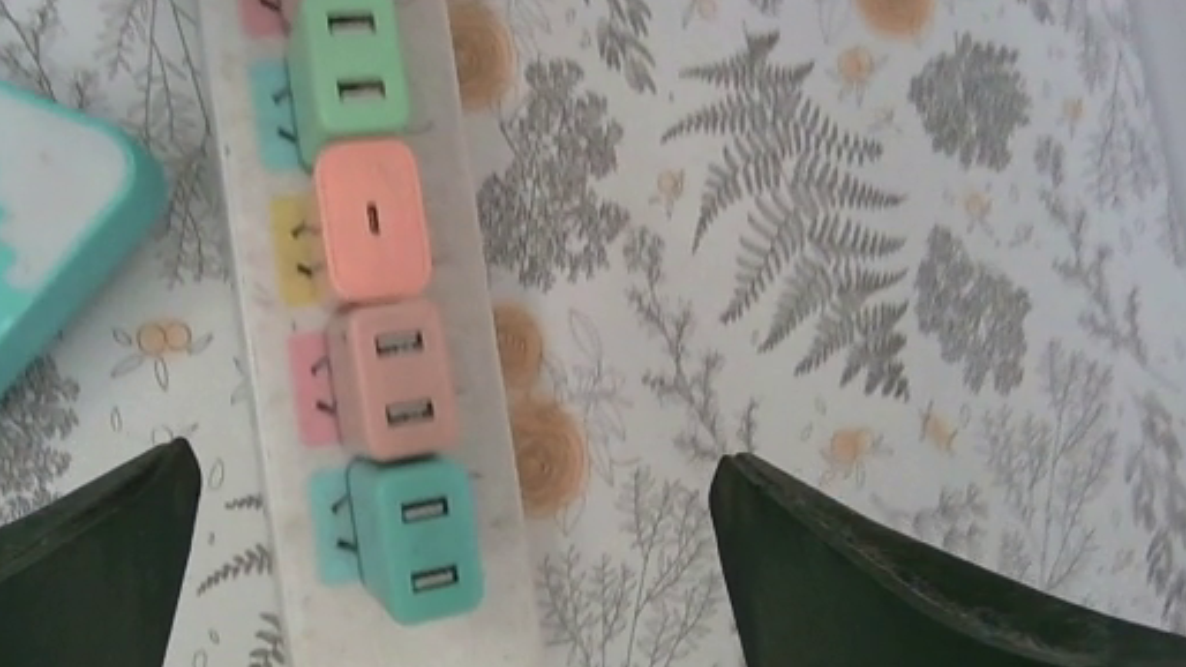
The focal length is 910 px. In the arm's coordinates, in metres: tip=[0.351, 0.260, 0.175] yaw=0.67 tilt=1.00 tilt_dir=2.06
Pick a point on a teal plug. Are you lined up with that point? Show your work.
Teal plug: at (416, 520)
Where the gripper would land if lowered vertically: (353, 463)
Gap right in the picture ≈ 0.014 m
Gap up in the picture ≈ -0.015 m
Picture right, in the arm's axes = (cos(yaw), sin(yaw)) = (cos(0.67), sin(0.67)) = (0.784, 0.621)
Picture up, in the arm's axes = (-sin(yaw), cos(yaw)) = (-0.621, 0.784)
Move = gap right * picture right + gap up * picture up = 0.014 * (0.784, 0.621) + (-0.015) * (-0.621, 0.784) = (0.020, -0.003) m
New position = tip + move = (0.351, 0.260) + (0.020, -0.003) = (0.371, 0.257) m
Distance to move = sqrt(0.020^2 + (-0.003)^2) = 0.02022 m
Lined up (within 0.02 m)? 0.02022 >= 0.02, so no
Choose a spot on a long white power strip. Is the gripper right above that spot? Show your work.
Long white power strip: at (370, 663)
Where the gripper would land if lowered vertically: (353, 463)
Gap right in the picture ≈ 0.012 m
Gap up in the picture ≈ -0.061 m
Picture right, in the arm's axes = (cos(yaw), sin(yaw)) = (cos(0.67), sin(0.67)) = (0.784, 0.621)
Picture up, in the arm's axes = (-sin(yaw), cos(yaw)) = (-0.621, 0.784)
Move = gap right * picture right + gap up * picture up = 0.012 * (0.784, 0.621) + (-0.061) * (-0.621, 0.784) = (0.047, -0.040) m
New position = tip + move = (0.351, 0.260) + (0.047, -0.040) = (0.398, 0.220) m
Distance to move = sqrt(0.047^2 + (-0.040)^2) = 0.062 m
Lined up (within 0.02 m)? 0.062 >= 0.02, so no
